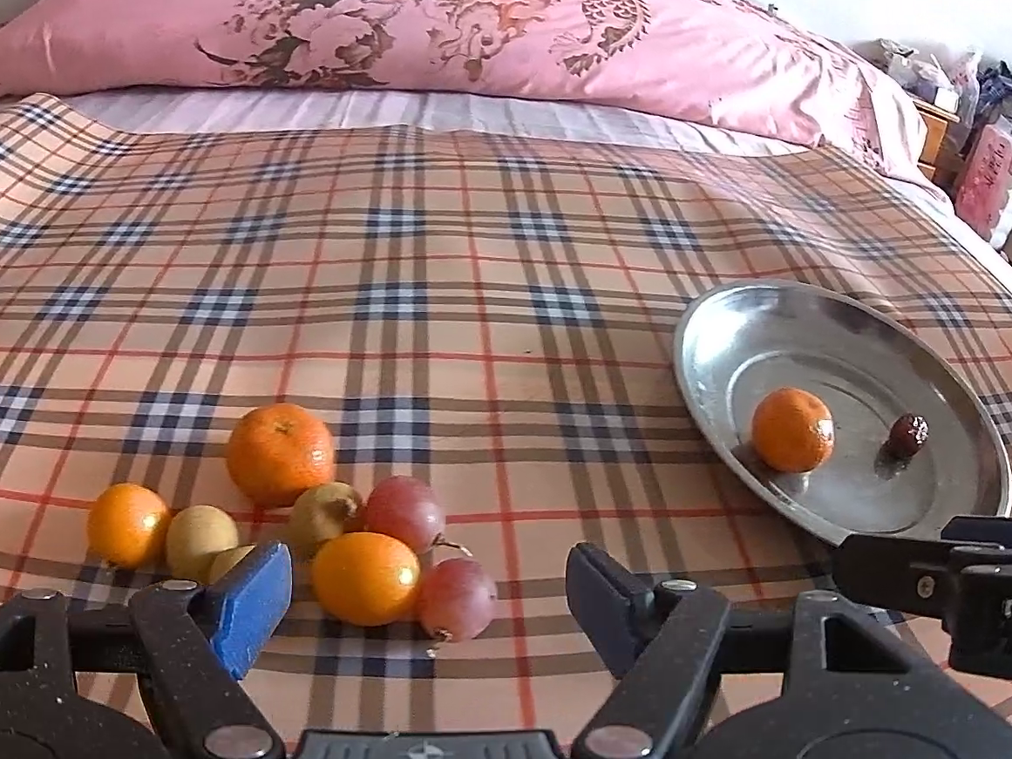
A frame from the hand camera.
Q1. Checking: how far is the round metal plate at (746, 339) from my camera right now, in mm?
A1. 343 millimetres.

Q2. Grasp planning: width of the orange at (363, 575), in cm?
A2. 3.5 centimetres.

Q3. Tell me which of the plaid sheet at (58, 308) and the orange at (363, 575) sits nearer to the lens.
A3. The orange.

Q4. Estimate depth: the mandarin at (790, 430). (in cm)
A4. 26.5 centimetres.

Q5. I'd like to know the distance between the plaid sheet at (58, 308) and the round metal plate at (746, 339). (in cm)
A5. 41.0 centimetres.

